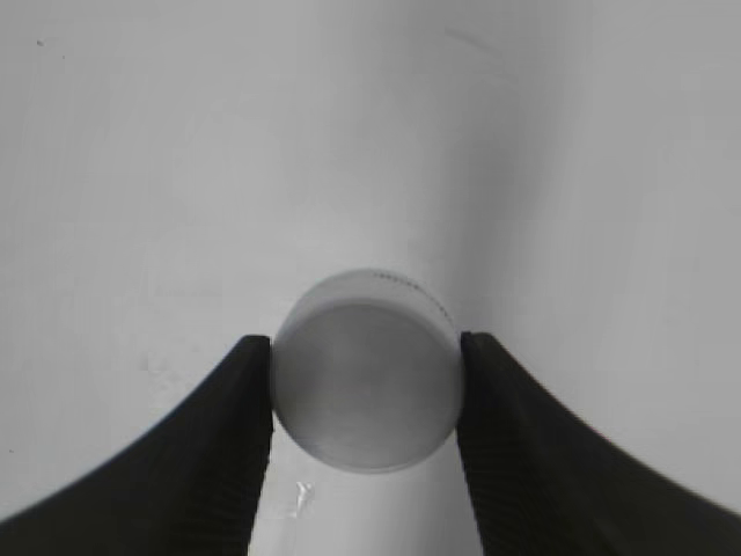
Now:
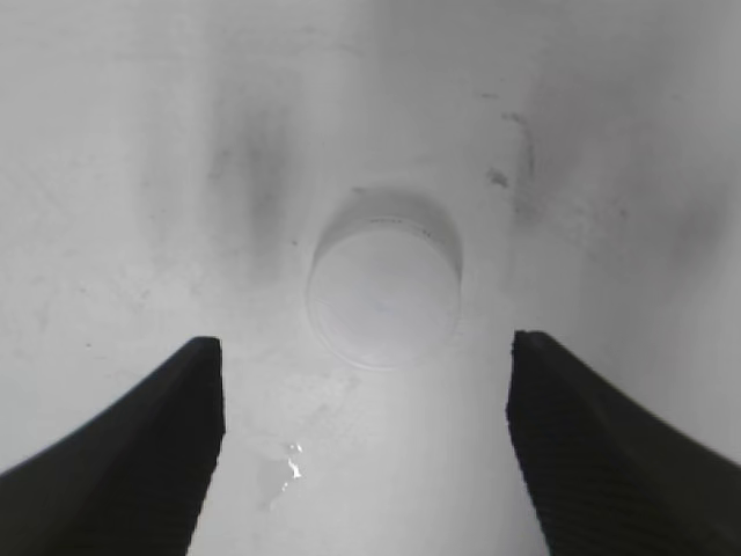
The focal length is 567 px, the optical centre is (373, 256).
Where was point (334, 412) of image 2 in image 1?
[361, 479]
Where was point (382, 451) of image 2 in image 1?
[382, 504]
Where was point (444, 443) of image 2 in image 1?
[413, 502]
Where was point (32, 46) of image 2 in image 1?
[267, 292]
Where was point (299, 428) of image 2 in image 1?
[342, 486]
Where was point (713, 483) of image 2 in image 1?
on the gripper
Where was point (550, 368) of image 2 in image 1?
on the gripper
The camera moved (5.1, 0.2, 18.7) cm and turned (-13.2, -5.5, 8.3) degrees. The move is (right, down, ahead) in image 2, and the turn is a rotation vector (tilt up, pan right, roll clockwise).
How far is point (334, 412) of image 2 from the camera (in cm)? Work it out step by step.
Match in image 1: (361, 479)
Lens distortion: small
With the camera's turn undone = (361, 479) rotated by (13.2, 5.5, -8.3) degrees = (436, 335)
Disparity in x = 436 - 334 = 102 px
Pixels from centre = 436 - 373 = 63 px
Depth = (focal length · move right - pixels from centre · move ahead) / disparity = (567 · 5.1 - 63 · 18.7) / 102 = (2891.7 - 1178.1) / 102 = 1713.6 / 102 = 16.8 cm
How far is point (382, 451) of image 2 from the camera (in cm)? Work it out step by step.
Match in image 1: (382, 504)
Lens distortion: small
With the camera's turn undone = (382, 504) rotated by (13.2, 5.5, -8.3) degrees = (459, 355)
Disparity in y = 355 - 451 = -96 px
Pixels from centre = 355 - 256 = 99 px
Depth = (focal length · move down - pixels from centre · move ahead) / disparity = (567 · 0.2 - 99 · 18.7) / (-96) = (113.4 - 1851.3) / (-96) = -1737.9 / (-96) = 18.1 cm
